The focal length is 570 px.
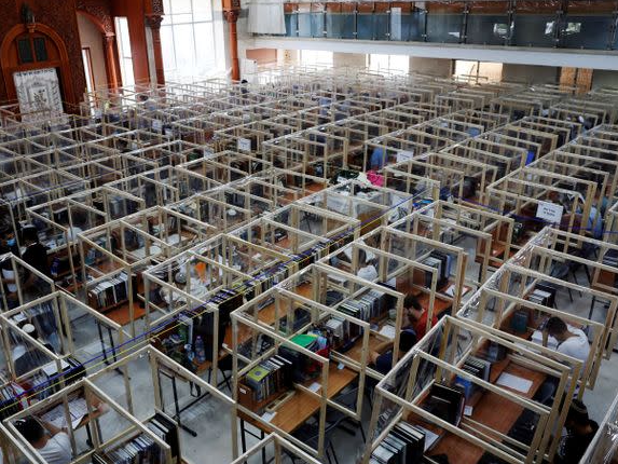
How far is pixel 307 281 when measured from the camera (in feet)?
25.3

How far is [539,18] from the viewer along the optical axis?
53.1ft

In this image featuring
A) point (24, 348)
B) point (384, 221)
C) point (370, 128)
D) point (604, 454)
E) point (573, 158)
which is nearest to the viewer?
point (604, 454)

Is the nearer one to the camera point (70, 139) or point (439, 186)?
point (439, 186)

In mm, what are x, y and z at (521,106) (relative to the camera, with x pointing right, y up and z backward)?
(6167, 3655, -17142)

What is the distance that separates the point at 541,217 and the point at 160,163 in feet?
27.1

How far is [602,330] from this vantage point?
6270 millimetres

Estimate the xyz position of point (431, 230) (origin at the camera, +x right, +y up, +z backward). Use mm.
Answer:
(1936, 23, -9189)

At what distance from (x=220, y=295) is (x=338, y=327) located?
154cm

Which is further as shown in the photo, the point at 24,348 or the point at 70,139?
the point at 70,139

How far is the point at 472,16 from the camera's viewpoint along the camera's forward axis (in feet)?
57.9

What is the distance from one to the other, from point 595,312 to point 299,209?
5.03 meters

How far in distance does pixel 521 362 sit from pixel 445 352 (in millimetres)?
862

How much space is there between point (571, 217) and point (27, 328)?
28.8 feet

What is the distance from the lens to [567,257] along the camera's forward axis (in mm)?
7379

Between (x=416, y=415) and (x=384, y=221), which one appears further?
(x=384, y=221)

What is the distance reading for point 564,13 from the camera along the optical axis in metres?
15.7

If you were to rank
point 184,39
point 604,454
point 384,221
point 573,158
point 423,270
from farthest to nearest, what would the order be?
point 184,39 > point 573,158 > point 384,221 > point 423,270 > point 604,454

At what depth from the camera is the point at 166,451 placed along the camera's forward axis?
4.73 metres

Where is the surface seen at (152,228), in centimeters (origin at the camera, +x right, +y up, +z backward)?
(-274, 7, -988)

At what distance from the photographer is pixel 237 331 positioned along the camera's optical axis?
21.3 feet

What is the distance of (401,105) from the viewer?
16.9 meters

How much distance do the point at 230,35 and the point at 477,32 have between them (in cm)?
1215
